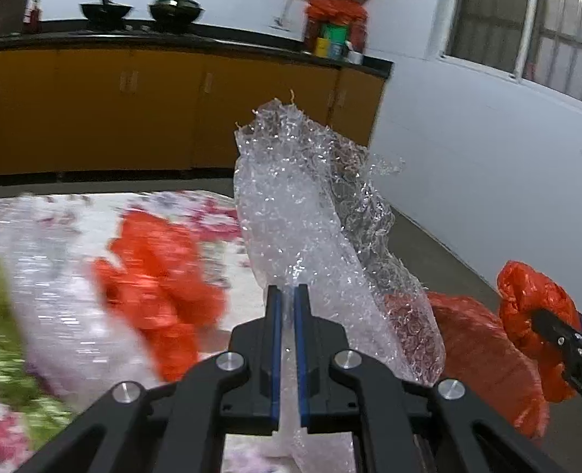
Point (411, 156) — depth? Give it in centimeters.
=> I'd say 183.7 centimeters.
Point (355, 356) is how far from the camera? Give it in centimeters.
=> Estimated at 8.1 centimeters.
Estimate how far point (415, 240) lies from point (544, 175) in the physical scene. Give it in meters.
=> 0.773 meters
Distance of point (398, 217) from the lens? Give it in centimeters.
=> Maybe 191.0 centimeters.
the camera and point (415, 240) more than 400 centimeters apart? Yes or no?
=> No.
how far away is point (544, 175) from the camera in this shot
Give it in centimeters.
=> Depth: 113.2 centimeters.
